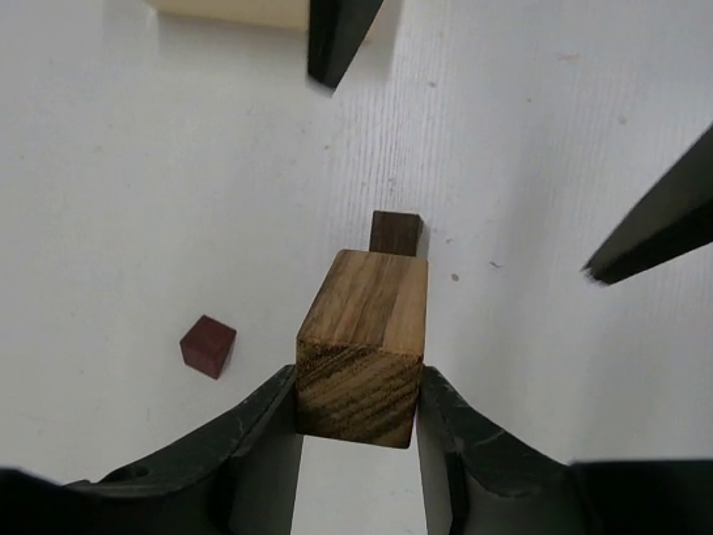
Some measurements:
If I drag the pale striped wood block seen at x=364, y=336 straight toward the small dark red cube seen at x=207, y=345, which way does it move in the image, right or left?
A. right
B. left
B

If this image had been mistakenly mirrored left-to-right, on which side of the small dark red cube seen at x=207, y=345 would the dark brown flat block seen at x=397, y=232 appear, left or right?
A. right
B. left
B

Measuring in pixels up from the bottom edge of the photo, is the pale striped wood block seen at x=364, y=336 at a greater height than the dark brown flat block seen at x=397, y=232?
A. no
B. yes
A

